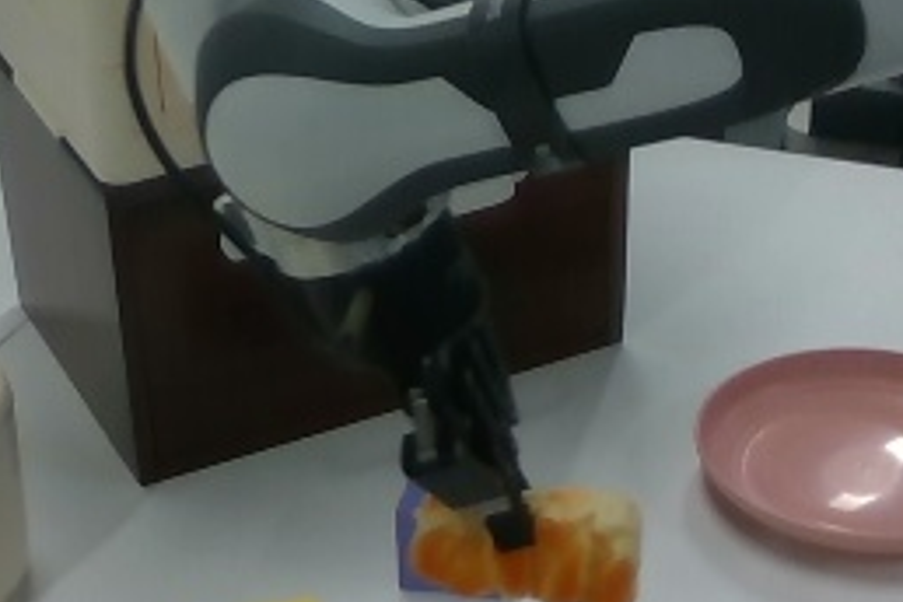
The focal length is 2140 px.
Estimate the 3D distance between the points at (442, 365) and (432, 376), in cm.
1.4
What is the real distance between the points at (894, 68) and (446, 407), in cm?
30.9
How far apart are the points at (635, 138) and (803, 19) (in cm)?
7.3
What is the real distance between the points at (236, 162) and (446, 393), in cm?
21.5
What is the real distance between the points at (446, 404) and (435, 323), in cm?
3.9
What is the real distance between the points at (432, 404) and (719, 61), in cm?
29.4
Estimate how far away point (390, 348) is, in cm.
95.7
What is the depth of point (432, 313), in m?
0.951
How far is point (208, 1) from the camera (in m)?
0.884
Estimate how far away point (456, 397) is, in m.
0.978
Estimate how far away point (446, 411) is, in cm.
96.6
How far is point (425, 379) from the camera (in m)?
0.962
